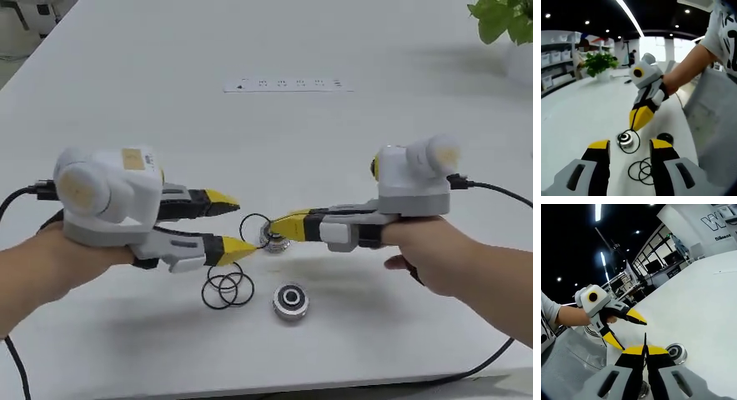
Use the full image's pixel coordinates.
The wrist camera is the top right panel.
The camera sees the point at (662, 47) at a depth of 402.4 cm.
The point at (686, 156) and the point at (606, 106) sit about 33.5 cm from each other.
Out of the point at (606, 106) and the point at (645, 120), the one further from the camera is the point at (606, 106).
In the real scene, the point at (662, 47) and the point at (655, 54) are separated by 60.0 cm, point to point.
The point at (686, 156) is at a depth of 13.9 cm.
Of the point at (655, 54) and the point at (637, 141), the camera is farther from the point at (655, 54).
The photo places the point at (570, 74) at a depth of 193.6 cm.
